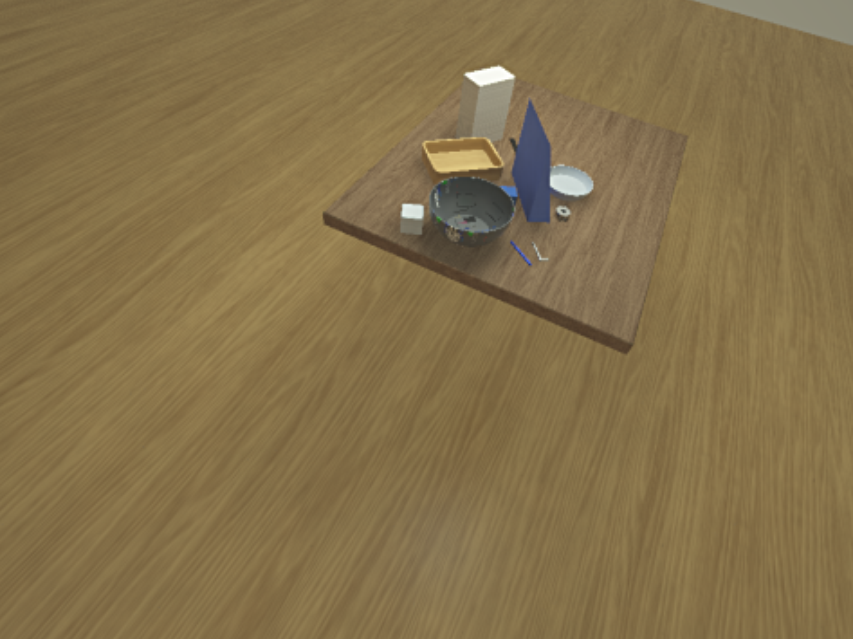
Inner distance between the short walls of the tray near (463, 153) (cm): 13.4 centimetres
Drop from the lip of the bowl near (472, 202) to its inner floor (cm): 6.1 centimetres
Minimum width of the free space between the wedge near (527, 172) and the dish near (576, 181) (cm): 1.6 centimetres
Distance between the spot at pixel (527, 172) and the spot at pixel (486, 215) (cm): 11.2 centimetres
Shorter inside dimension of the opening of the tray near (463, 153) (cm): 9.7 centimetres
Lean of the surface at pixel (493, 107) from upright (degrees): 0 deg
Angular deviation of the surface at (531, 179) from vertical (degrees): 1 deg
